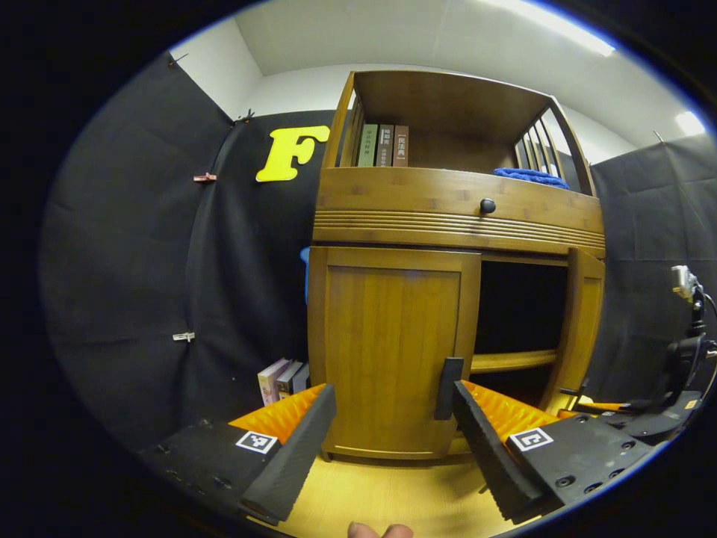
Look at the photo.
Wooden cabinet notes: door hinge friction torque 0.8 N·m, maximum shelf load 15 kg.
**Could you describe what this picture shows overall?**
A wooden cabinet stands in front of black fabric curtains, seen through a round fisheye view. It has an open top shelf with a few books and something blue on it, a drawer below, and two doors, the right one open. Two dark gripper jaws with orange inner parts reach in from the bottom.

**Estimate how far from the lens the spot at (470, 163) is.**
27.0 inches

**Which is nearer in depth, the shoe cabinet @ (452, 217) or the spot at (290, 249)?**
the shoe cabinet @ (452, 217)

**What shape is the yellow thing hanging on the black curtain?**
It is shaped like a capital letter F.

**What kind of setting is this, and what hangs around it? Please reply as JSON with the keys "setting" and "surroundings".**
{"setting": "indoor room", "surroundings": "black fabric curtains"}

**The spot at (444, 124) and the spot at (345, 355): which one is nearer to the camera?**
the spot at (345, 355)

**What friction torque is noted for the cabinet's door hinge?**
0.8 N·m

